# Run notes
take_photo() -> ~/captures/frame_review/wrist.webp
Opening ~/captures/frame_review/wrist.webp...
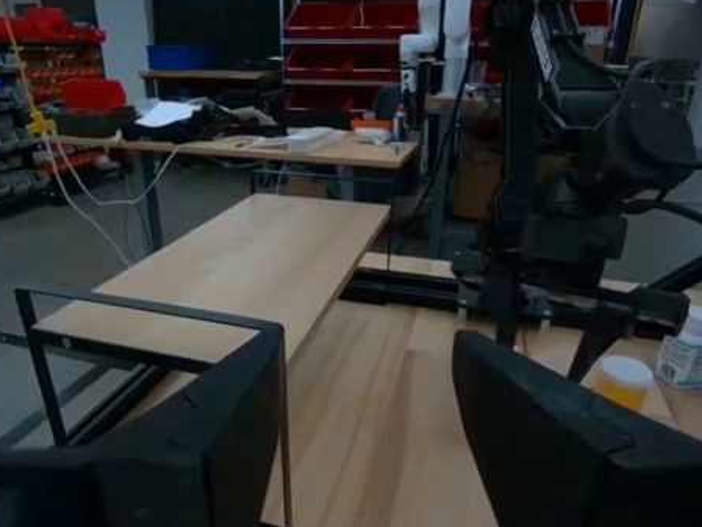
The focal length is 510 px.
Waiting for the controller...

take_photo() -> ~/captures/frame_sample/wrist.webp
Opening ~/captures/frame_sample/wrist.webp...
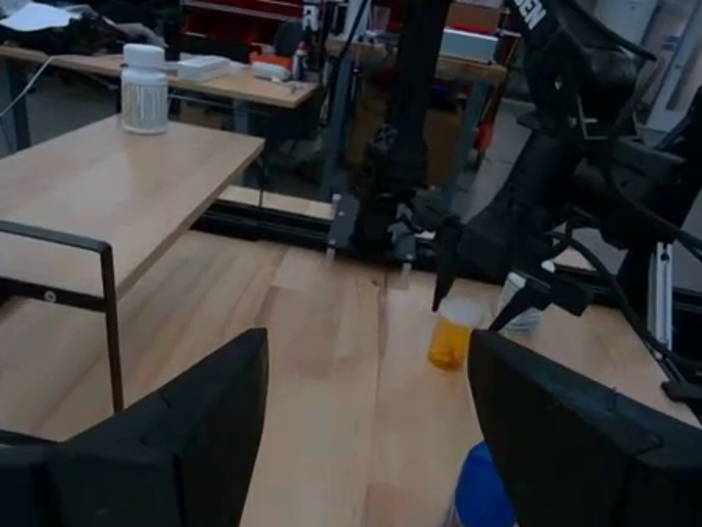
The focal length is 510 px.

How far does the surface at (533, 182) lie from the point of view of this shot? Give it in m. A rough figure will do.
0.4

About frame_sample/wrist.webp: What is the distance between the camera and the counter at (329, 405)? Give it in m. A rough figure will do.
0.5

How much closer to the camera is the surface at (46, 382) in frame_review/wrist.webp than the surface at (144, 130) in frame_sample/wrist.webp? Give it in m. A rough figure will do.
0.2

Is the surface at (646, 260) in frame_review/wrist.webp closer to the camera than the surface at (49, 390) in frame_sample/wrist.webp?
no

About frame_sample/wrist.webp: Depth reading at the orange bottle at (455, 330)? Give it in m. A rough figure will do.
0.5

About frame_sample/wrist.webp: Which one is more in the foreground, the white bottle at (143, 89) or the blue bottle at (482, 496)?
blue bottle

